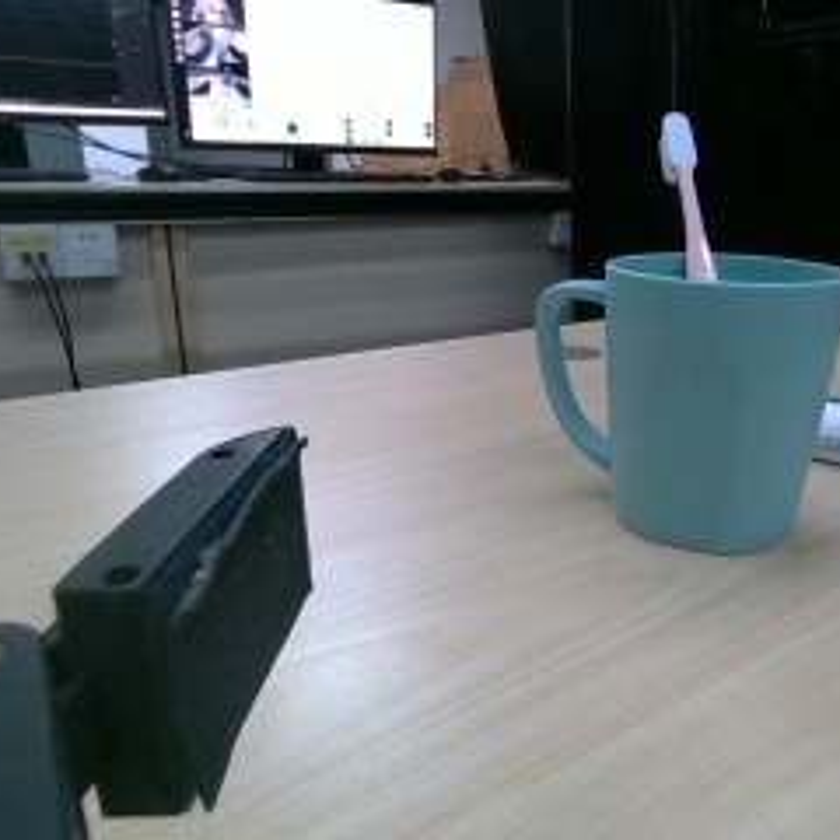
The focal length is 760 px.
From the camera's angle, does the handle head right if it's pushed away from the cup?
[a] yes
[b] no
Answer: [b]
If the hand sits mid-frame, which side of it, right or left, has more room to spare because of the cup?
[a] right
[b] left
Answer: [b]
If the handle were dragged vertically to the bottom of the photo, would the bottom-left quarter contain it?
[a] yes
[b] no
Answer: [b]
